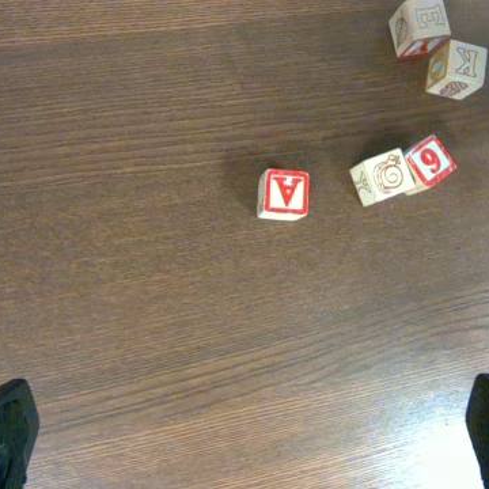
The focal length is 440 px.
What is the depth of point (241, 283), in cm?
31.8
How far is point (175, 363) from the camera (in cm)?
30.7
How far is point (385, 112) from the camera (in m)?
0.343
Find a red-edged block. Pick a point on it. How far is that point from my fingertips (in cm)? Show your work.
Where the fingertips would meet: at (250, 401), depth ≈ 9.5 cm
Red-edged block: at (431, 162), depth ≈ 31.3 cm
Forward = object depth - fingertip depth = 31.3 - 9.5 = 21.8 cm
Right of the fingertips ≈ 12.6 cm
Down from the fingertips ≈ -9.3 cm
Distance = √(forward² + right² + down²) = √(21.8² + 12.6² + (-9.3)²) = 26.8 cm
